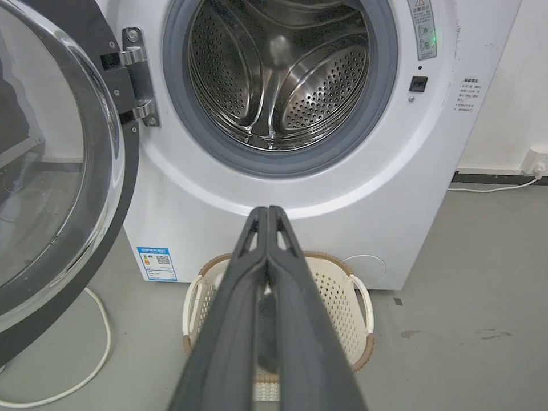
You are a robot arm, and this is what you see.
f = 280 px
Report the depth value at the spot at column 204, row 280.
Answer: Maybe 52.6 cm.
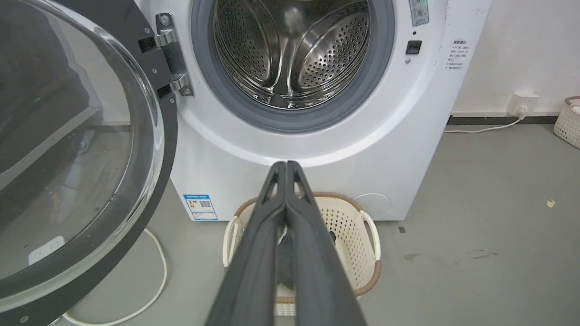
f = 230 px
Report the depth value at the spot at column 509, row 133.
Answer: Maybe 97.7 cm.
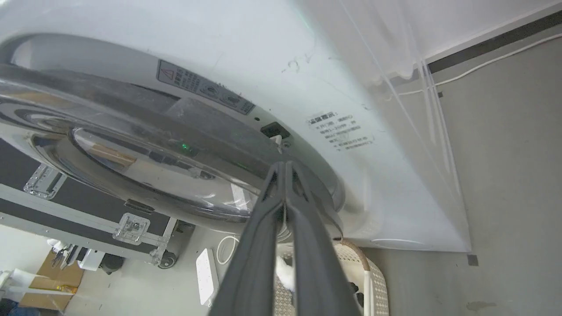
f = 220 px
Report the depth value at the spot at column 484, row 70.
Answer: Maybe 56.3 cm.
